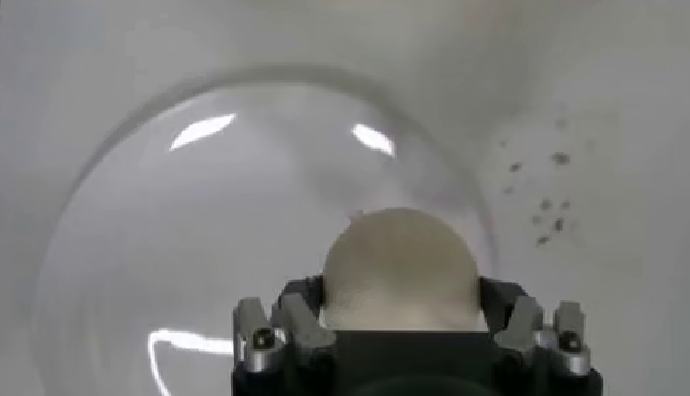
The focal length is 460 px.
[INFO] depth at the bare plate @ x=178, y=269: 35 cm.
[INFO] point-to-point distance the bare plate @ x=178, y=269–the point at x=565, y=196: 31 cm.
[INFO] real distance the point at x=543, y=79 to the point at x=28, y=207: 41 cm.
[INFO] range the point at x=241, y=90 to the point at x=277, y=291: 15 cm.
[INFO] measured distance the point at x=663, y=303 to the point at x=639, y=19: 25 cm.
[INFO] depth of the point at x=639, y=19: 39 cm.
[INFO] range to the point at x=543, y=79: 38 cm.
